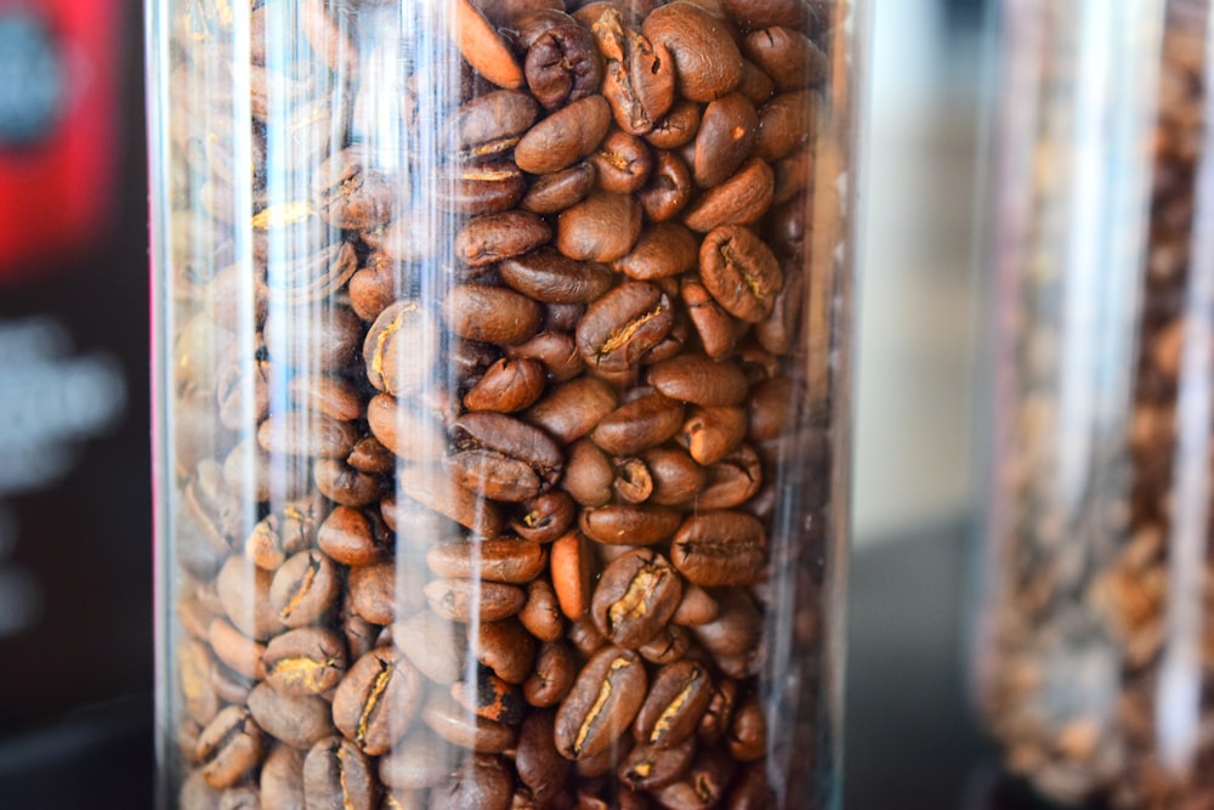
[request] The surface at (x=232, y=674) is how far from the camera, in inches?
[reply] 6.8 inches
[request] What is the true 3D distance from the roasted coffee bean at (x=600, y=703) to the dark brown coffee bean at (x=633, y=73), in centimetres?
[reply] 5.7 centimetres
